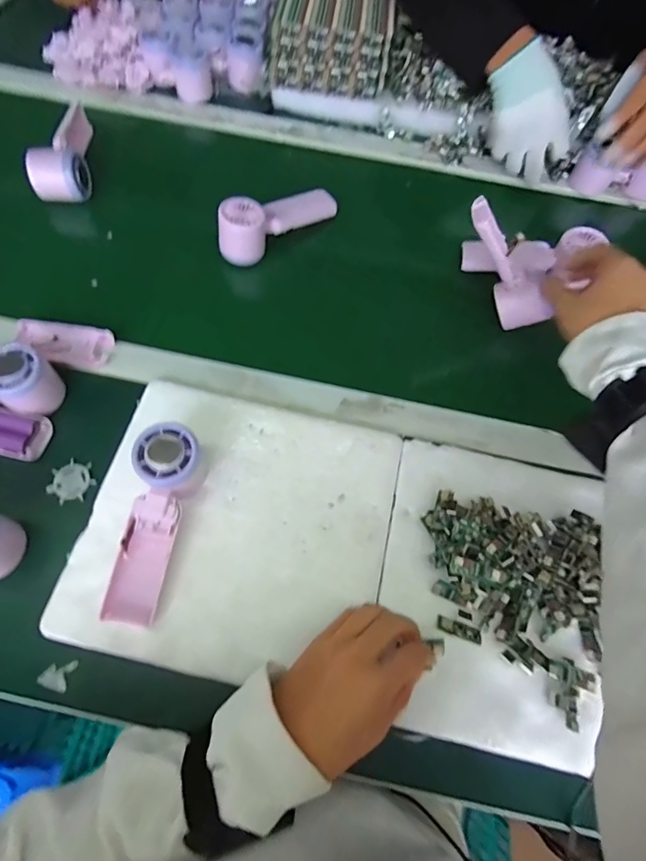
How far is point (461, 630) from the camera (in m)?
0.376
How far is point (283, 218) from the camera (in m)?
0.533
